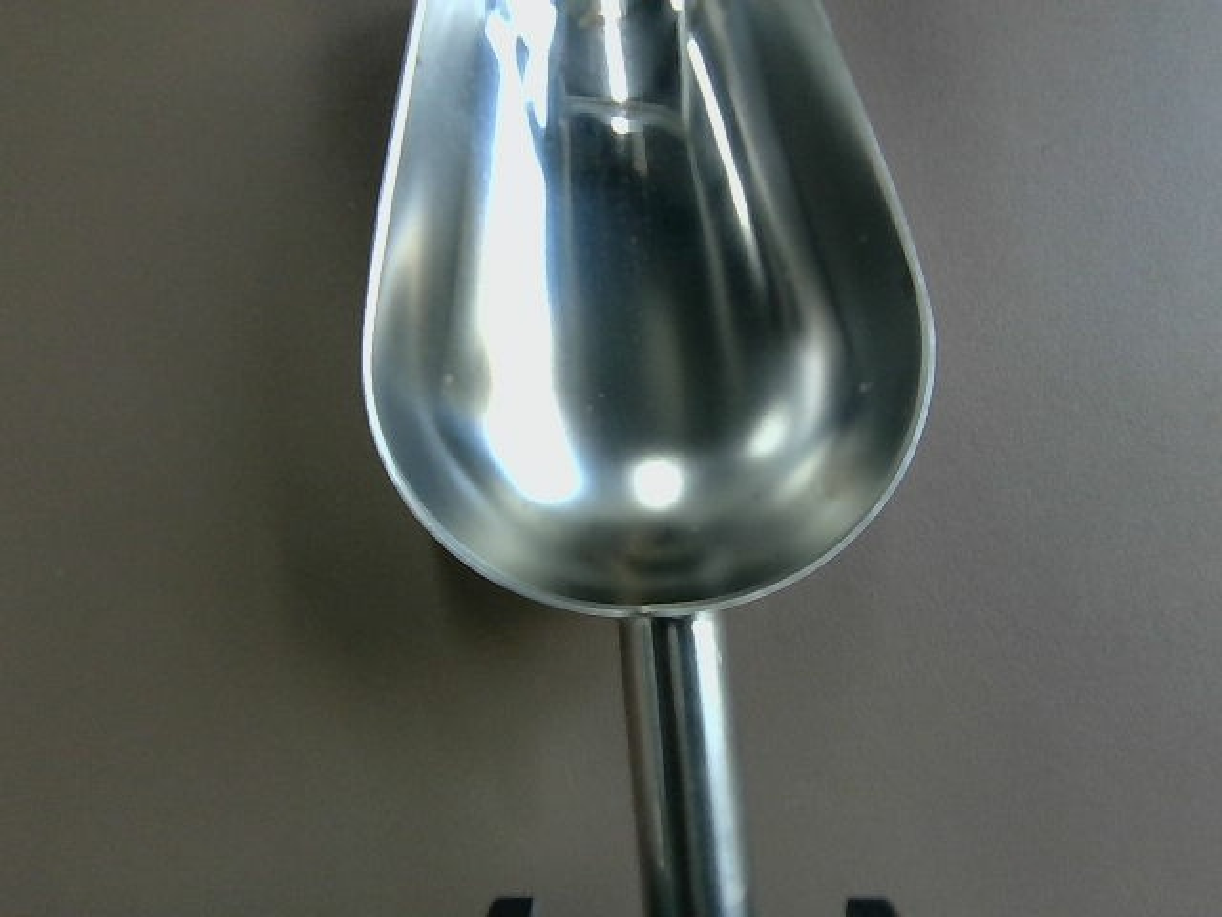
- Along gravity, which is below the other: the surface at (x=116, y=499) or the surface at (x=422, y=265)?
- It's the surface at (x=116, y=499).
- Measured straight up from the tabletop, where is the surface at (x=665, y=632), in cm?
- It's 4.1 cm up.
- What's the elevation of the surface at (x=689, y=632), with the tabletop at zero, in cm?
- It's 3.8 cm up.
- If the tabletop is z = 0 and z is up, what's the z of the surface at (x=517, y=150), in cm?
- It's 2.2 cm up.
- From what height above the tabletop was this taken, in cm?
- The camera is at 19.0 cm.
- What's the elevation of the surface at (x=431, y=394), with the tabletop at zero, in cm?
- Its height is 3.5 cm.
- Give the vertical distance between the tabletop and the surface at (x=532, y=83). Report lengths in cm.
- It's 2.1 cm up.
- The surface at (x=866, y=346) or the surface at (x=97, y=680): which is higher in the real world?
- It's the surface at (x=866, y=346).
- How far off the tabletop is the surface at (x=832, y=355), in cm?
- Its height is 3.0 cm.
